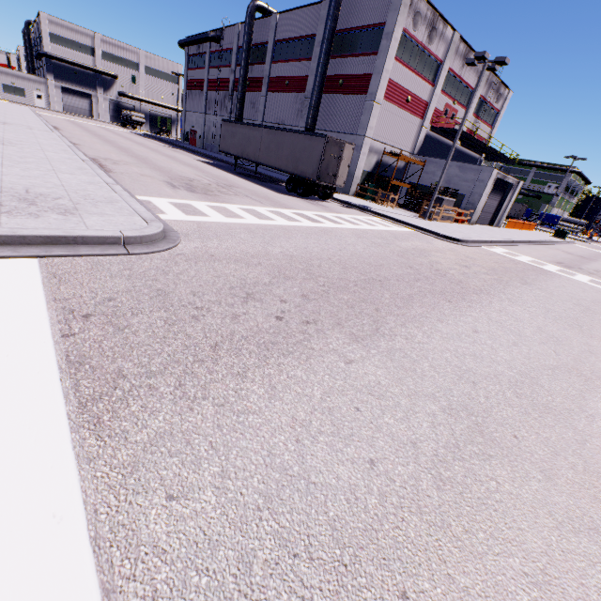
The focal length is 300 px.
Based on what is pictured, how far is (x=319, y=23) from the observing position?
27.4 meters

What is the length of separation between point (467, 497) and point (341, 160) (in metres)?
19.8

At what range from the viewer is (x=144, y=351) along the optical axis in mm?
3561

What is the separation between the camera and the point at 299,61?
3019cm

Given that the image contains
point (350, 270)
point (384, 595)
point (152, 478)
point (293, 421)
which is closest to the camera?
point (384, 595)

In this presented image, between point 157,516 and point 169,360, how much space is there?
1728mm

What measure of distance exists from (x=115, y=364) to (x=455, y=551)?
3.57 m

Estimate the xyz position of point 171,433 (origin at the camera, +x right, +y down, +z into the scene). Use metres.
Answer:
(-1.16, 1.19, 2.69)

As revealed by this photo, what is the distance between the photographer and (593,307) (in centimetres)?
1045

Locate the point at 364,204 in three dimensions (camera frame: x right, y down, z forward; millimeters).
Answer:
(5030, -7527, 23500)

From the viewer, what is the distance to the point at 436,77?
91.8 feet

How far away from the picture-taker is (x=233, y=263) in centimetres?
675

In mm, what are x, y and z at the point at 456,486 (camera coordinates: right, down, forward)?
(1477, 1760, 2838)

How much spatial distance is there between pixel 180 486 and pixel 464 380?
403 cm

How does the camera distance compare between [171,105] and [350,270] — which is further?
[171,105]

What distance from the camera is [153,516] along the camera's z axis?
2092 mm

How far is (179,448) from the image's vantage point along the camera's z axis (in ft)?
8.47

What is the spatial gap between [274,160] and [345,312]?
2044 cm

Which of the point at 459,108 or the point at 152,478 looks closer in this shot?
the point at 152,478

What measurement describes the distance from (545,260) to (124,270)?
23011 millimetres

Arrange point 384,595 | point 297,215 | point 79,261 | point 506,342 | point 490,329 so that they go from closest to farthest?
point 384,595, point 79,261, point 506,342, point 490,329, point 297,215

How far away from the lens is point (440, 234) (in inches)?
683

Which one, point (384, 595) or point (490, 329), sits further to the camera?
point (490, 329)
